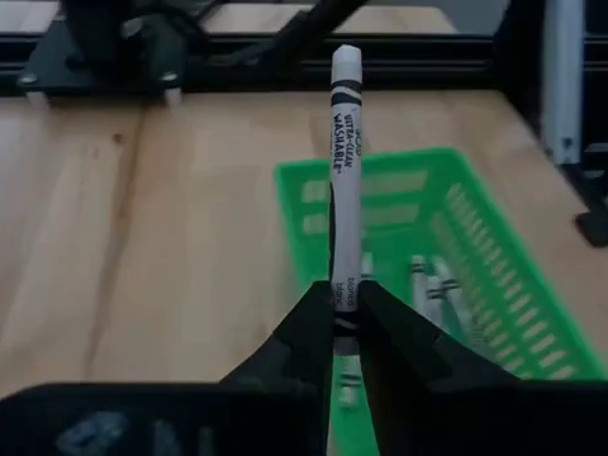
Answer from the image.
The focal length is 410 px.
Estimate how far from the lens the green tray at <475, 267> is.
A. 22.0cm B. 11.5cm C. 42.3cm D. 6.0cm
A.
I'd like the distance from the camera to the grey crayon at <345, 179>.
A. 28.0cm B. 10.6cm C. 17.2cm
B.
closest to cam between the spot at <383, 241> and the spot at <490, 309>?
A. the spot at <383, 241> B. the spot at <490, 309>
B.
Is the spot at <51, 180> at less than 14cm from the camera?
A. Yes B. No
B.
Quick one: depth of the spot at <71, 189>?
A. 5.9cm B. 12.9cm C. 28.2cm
C.
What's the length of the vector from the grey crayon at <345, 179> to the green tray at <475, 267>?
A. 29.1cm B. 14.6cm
B.
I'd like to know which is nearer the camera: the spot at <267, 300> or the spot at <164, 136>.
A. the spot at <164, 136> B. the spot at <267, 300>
B.
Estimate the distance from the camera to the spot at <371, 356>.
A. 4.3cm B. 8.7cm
B.
